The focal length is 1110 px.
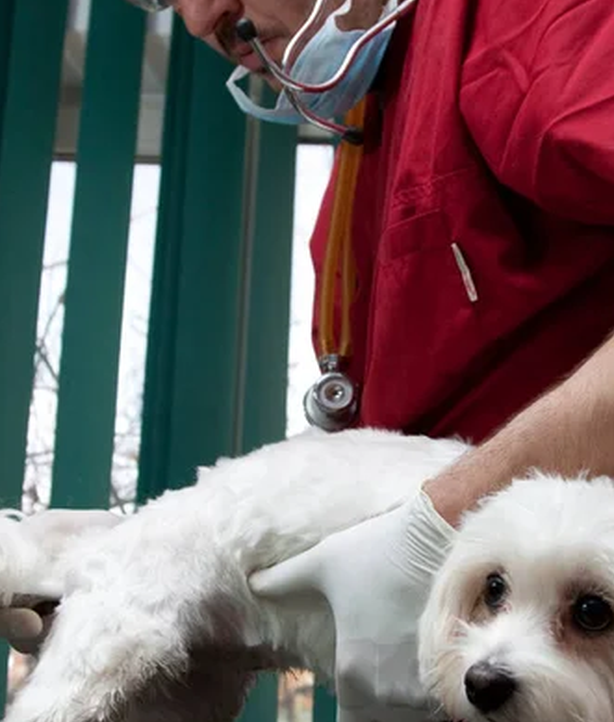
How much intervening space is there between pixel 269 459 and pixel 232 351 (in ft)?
3.34

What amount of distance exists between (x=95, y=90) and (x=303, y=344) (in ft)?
2.10

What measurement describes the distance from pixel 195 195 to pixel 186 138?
0.42 feet

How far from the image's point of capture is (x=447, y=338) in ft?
3.17

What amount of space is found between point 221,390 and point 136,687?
42.9 inches

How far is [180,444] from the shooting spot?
197 centimetres

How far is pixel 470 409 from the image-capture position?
3.37ft

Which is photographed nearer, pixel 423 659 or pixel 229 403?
pixel 423 659

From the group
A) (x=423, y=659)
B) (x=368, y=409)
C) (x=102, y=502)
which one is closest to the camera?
(x=423, y=659)

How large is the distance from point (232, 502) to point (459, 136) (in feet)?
1.28

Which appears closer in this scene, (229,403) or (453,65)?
(453,65)

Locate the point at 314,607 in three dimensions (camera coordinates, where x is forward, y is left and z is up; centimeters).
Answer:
(102, -1, -23)

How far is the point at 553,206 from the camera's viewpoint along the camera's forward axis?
2.76ft

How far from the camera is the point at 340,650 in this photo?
943 mm

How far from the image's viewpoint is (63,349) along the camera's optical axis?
2.03 m

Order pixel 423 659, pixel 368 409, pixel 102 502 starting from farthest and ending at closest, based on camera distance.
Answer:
pixel 102 502 > pixel 368 409 > pixel 423 659

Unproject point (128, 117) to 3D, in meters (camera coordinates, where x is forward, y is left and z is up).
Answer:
(2.19, 0.35, 0.47)

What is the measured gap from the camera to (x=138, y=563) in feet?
3.34

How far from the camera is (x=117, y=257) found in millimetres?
2090

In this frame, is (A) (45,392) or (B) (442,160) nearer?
(B) (442,160)

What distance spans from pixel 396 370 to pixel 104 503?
3.39 ft

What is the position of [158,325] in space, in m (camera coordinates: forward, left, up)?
(2.03, 0.27, 0.06)

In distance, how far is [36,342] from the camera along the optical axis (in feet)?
6.79
